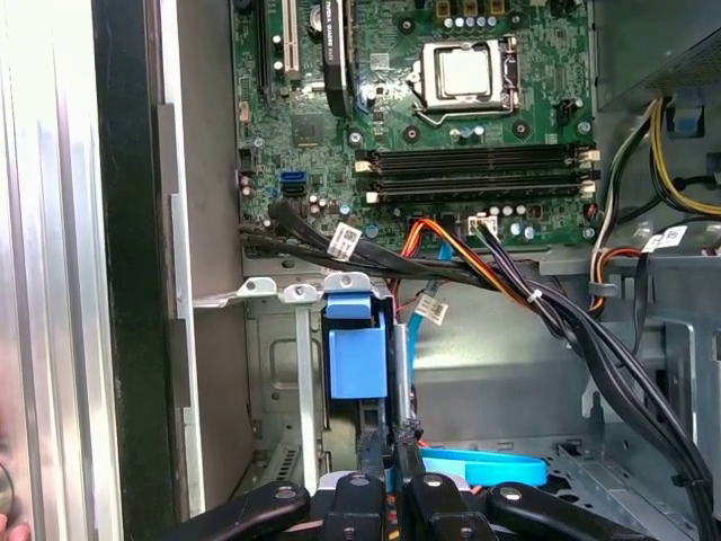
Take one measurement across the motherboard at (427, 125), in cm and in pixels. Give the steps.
Real size ≈ 24.4 cm
Endpoints: (237, 125), (592, 125)
Size in pixels = 592 - 237 = 355 px
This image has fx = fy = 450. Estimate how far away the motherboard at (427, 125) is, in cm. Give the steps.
Depth = focal length * real size / size in pixels = 450 * 24.4 / 355 = 30.9 cm
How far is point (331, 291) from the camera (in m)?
0.168
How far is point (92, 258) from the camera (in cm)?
32.8
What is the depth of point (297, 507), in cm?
10.2
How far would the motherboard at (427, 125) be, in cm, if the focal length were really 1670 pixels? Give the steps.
Depth = focal length * real size / size in pixels = 1670 * 24.4 / 355 = 114.8 cm
